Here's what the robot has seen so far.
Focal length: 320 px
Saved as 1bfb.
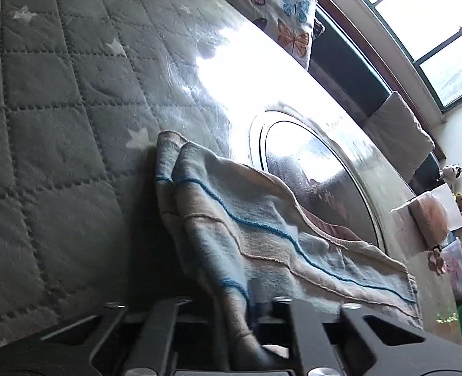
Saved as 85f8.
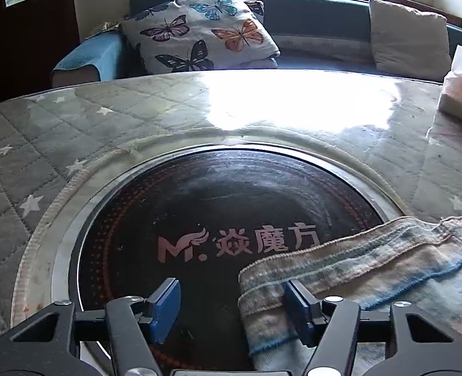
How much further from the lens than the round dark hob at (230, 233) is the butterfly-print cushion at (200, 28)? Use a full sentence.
Along the optical axis, the butterfly-print cushion at (200, 28) lies beyond the round dark hob at (230, 233) by 1.057 m.
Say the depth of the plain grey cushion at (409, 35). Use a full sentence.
Measured from the camera, the plain grey cushion at (409, 35) is 1.494 m away.
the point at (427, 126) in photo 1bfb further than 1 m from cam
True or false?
True
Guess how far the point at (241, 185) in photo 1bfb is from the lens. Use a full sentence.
In camera coordinates, the point at (241, 185) in photo 1bfb has a depth of 0.197 m.
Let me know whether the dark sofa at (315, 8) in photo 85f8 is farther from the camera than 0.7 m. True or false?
True
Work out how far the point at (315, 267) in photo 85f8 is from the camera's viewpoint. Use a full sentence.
Measured from the camera, the point at (315, 267) in photo 85f8 is 0.165 m away.
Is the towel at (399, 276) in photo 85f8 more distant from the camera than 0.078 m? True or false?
True
